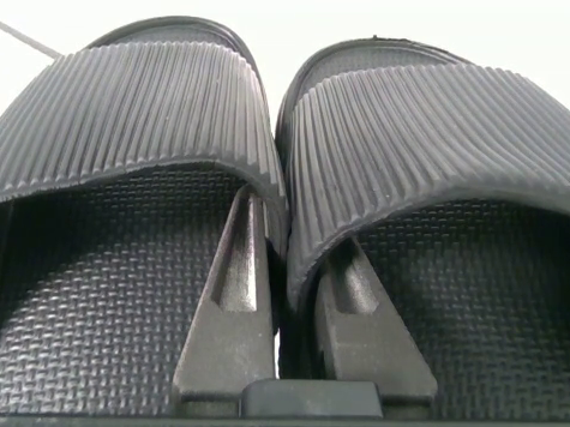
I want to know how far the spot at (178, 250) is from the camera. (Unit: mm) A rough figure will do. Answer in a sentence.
By my estimate, the spot at (178, 250) is 143 millimeters from the camera.

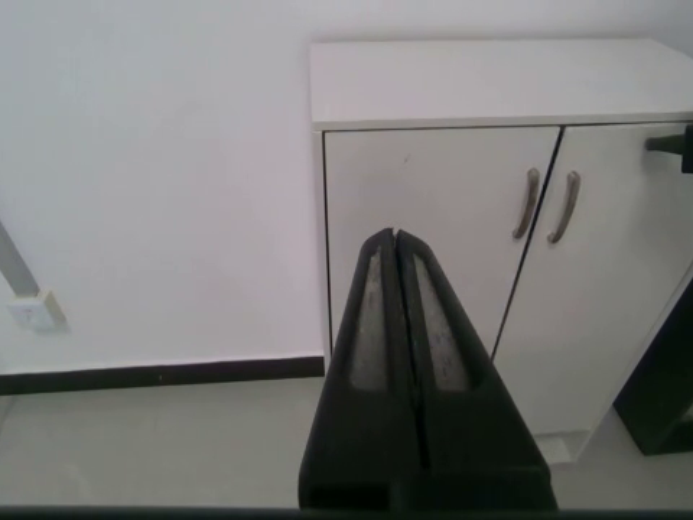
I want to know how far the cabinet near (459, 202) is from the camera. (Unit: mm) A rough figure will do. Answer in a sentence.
By my estimate, the cabinet near (459, 202) is 543 millimeters from the camera.

